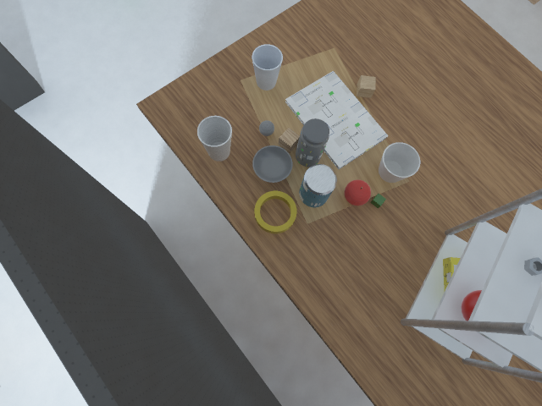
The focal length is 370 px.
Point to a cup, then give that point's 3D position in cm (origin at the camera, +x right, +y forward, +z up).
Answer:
(399,162), at (33.1, 95.9, 10.4)

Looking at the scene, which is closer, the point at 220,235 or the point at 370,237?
the point at 370,237

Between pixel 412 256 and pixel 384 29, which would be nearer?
pixel 412 256

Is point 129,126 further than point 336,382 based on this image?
Yes

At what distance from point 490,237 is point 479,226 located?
1.20 inches

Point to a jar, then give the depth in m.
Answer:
[312, 142], 0.823 m

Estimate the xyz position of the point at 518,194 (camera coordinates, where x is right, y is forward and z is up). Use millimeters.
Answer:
(638, 957, 23)

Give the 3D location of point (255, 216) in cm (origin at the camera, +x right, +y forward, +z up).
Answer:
(-3.8, 89.1, -3.4)

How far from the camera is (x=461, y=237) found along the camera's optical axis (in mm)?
919

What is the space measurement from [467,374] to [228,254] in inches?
42.17

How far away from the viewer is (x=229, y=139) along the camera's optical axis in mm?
850

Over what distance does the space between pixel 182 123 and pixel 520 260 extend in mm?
802

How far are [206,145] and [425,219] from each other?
0.567m

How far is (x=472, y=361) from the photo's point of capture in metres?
0.798

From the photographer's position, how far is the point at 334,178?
2.727 ft

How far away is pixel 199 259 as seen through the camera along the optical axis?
1.668m

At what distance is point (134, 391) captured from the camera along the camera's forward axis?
372 mm

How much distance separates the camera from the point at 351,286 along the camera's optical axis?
874 millimetres

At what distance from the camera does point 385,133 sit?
3.207ft

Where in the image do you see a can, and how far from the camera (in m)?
[318,185], 0.824 m
